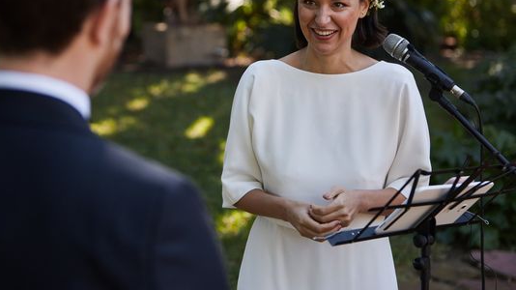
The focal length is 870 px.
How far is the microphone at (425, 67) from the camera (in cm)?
265.2
